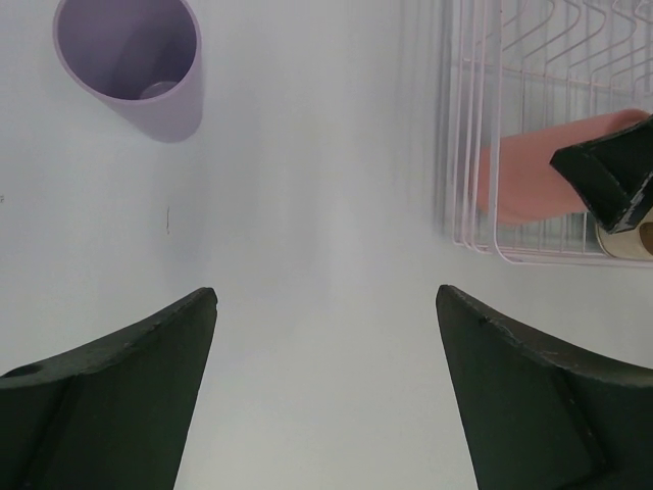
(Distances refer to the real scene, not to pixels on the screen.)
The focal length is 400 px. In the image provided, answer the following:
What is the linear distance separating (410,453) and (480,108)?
0.369 m

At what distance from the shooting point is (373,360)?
1.307 feet

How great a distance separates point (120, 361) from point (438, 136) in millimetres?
399

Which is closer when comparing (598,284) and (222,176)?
(222,176)

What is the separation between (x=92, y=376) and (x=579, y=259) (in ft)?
1.630

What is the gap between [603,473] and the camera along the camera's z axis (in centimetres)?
6.4

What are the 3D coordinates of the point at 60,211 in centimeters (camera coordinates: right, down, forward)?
(-23.5, -3.2, 34.4)

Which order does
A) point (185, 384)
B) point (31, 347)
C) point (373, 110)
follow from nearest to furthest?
point (185, 384), point (31, 347), point (373, 110)

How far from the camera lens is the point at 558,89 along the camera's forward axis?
0.454m

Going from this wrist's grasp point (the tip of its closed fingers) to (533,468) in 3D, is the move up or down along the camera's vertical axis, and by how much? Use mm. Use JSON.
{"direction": "down", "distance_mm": 28}

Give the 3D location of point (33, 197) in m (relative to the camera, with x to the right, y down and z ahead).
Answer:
(-0.256, -0.044, 0.340)

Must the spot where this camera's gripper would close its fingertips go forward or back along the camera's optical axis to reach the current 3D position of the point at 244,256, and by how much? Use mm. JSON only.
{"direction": "forward", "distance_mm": 226}

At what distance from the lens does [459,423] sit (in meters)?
0.415

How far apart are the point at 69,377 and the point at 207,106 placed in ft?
1.141

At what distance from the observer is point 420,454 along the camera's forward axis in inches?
15.97

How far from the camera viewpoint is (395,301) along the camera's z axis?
405mm

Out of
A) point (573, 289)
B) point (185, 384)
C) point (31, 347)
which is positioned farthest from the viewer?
point (573, 289)

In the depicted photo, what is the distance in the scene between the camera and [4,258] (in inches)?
13.18

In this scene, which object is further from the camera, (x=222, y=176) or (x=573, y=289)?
(x=573, y=289)

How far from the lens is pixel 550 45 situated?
1.488ft

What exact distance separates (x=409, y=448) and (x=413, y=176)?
0.915ft

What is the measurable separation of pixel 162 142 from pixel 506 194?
0.313 metres

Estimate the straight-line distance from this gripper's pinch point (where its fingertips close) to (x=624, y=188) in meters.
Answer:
0.201

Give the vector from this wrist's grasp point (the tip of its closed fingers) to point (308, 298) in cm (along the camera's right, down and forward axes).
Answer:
(-1.9, 3.1, 23.8)

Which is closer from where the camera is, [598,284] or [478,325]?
[478,325]

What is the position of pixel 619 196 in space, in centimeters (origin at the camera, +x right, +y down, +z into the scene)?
(17.3, -3.1, 23.5)

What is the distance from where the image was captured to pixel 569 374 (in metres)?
0.070
